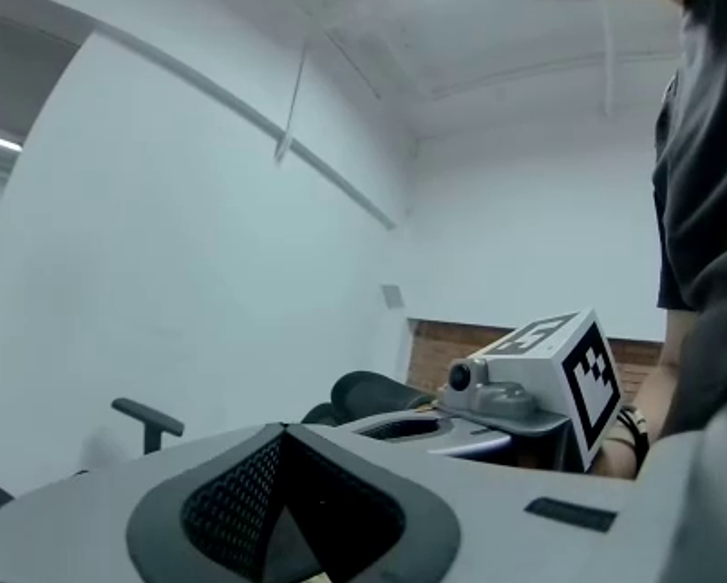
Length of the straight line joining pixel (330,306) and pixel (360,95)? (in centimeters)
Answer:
About 153.5cm apart.
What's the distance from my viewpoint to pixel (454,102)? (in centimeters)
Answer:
Roughly 205.5cm.
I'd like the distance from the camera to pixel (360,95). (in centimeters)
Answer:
It's roughly 178.1cm from the lens.
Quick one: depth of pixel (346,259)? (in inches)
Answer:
The depth is 70.4in.
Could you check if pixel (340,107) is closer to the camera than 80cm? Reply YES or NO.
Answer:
NO
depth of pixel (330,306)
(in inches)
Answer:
It's about 66.0in away.
